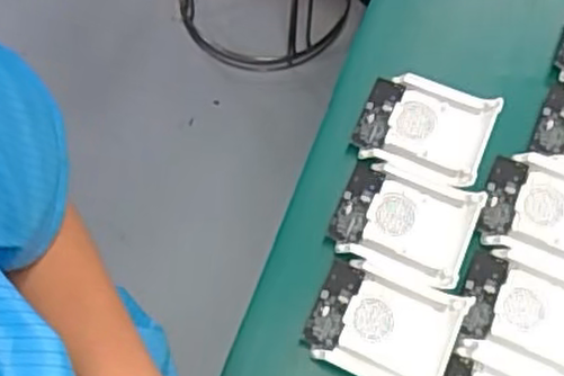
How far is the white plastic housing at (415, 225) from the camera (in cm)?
66.5
